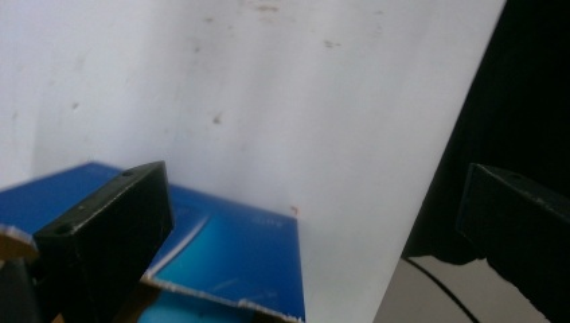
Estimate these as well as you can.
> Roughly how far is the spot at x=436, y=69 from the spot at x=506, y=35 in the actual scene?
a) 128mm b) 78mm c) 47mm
b
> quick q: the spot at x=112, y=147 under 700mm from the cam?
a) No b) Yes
b
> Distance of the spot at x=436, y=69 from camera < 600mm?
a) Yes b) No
a
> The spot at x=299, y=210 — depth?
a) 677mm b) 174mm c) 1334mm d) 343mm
d
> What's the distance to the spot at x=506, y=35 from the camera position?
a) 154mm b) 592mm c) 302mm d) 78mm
c
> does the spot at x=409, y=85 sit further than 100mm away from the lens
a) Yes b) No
a
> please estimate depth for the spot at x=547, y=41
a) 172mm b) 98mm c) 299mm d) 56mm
c
